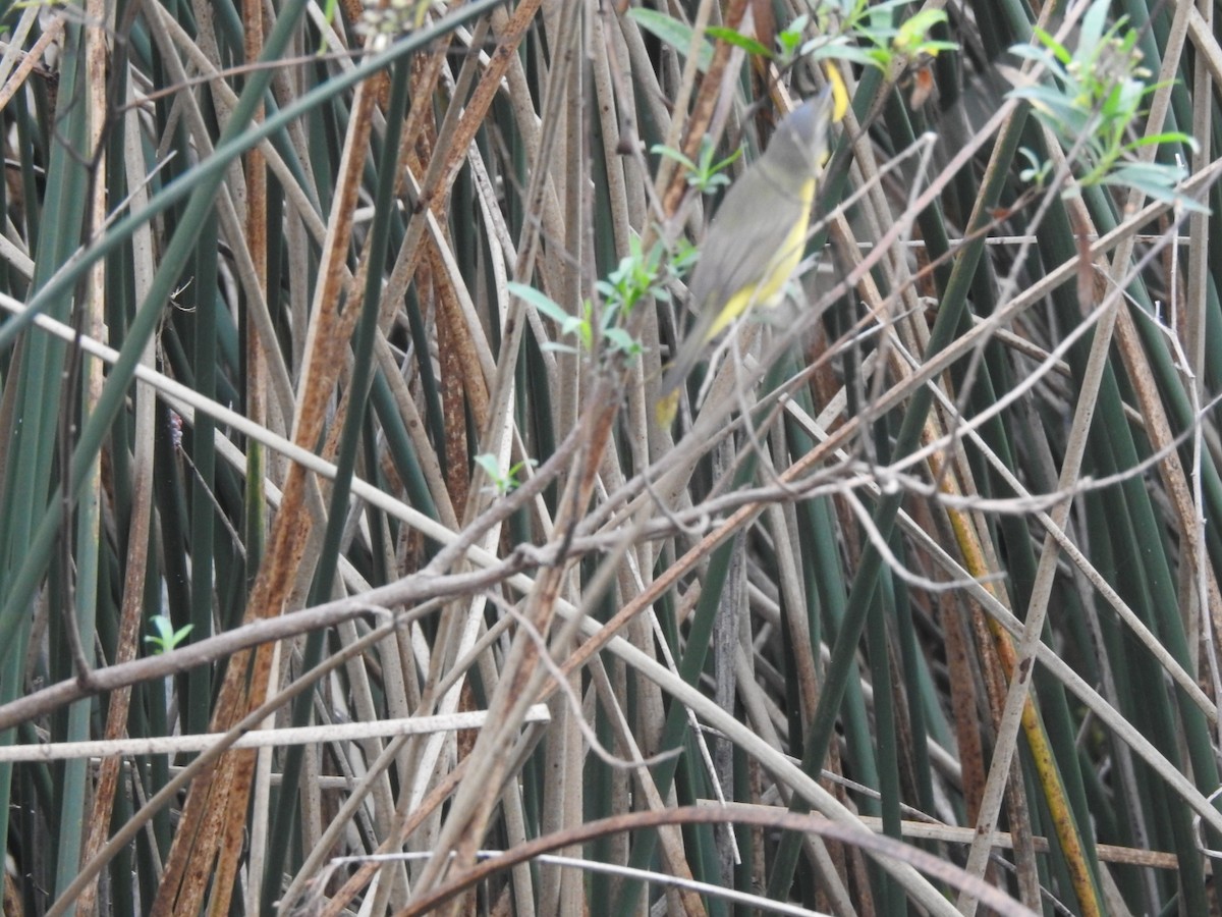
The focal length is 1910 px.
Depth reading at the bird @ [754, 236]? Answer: 63.9 cm
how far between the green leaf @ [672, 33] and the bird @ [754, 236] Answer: 8.9 cm
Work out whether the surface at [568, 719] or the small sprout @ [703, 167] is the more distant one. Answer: the surface at [568, 719]
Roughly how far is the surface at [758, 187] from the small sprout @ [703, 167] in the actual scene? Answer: 3.6 cm
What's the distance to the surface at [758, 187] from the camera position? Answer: 66.2 cm
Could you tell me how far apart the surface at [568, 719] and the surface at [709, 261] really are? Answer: 31.6 cm
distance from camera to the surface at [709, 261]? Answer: 64.0 cm
